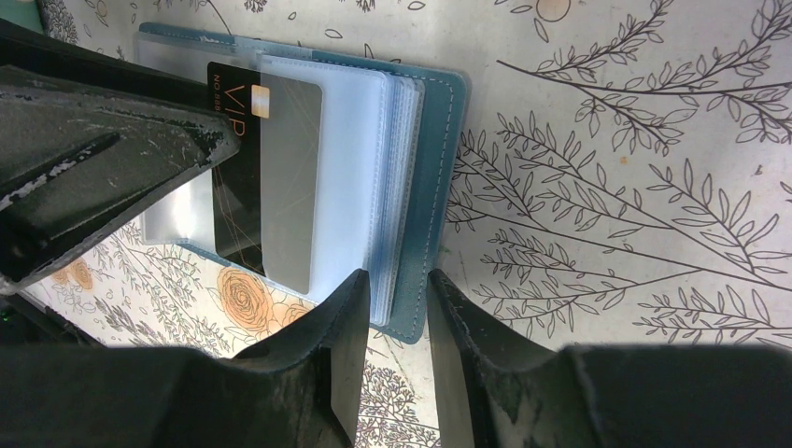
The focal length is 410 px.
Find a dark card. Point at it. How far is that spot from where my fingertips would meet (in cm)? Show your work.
Where the fingertips would meet: at (397, 278), depth: about 14.9 cm
Dark card: at (271, 105), depth: about 14.5 cm
Forward = object depth - fingertip depth = 14.5 - 14.9 = -0.4 cm
Right of the fingertips: about -4.6 cm
Down from the fingertips: about -6.3 cm
Straight-line distance = sqrt(forward^2 + right^2 + down^2) = sqrt((-0.4)^2 + (-4.6)^2 + (-6.3)^2) = 7.8 cm
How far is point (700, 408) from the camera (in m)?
0.03
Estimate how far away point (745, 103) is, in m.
0.10
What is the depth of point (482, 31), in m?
0.12
